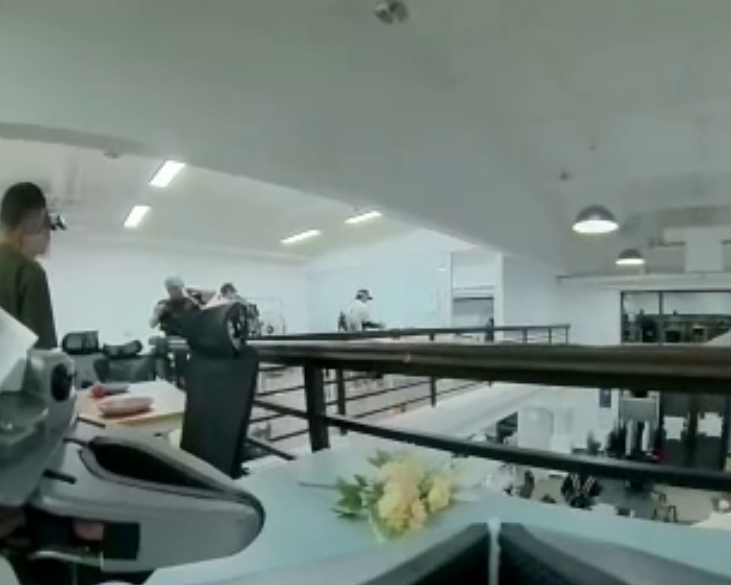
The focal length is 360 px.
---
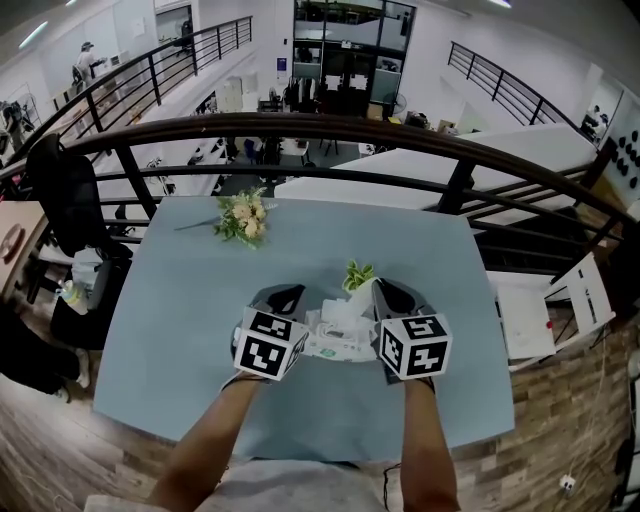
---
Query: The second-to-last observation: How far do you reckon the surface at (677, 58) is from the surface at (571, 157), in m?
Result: 1.85 metres.
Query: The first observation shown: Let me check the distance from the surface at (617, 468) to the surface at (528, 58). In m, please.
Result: 3.46 metres.
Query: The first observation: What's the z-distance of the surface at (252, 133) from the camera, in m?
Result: 2.79 metres.
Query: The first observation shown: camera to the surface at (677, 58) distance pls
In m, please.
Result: 2.15 metres.
